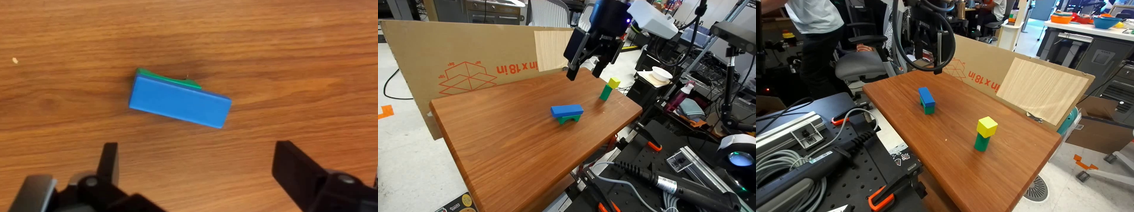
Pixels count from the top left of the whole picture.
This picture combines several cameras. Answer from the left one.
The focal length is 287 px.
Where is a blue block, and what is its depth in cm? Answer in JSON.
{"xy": [180, 102], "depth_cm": 24.8}
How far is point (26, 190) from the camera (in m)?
0.104
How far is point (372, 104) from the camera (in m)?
0.313
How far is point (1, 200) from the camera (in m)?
0.314
